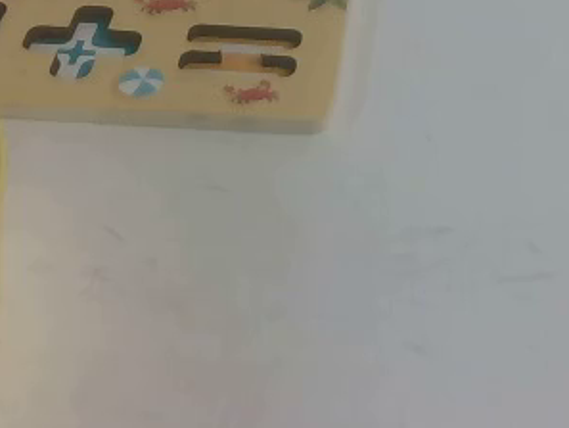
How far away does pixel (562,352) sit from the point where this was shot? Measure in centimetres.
27.2 cm

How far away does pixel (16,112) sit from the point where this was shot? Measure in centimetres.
34.2 cm

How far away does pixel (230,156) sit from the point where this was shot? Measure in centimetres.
32.6 cm

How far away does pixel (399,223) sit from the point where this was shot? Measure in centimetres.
30.4 cm

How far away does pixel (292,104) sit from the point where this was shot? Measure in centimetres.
33.7 cm

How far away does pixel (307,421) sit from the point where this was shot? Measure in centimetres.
26.2 cm

